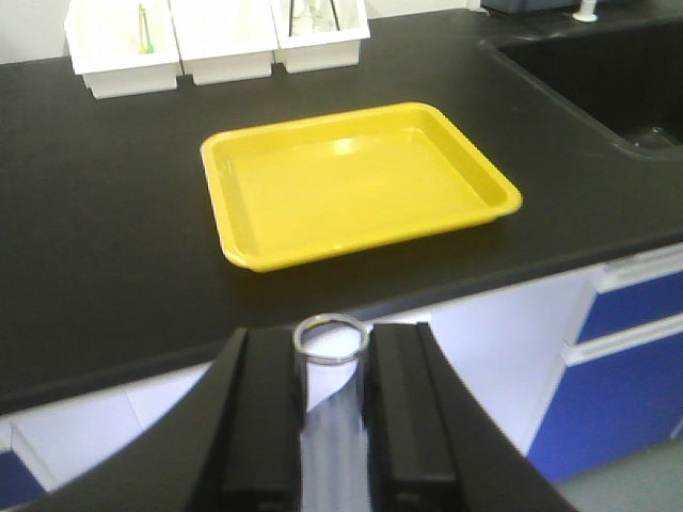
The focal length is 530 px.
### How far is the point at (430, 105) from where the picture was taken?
82.3 centimetres.

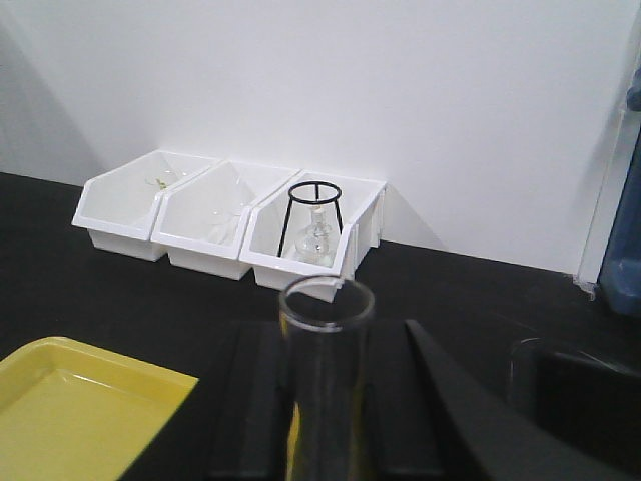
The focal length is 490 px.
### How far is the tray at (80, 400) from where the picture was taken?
55.6 centimetres.

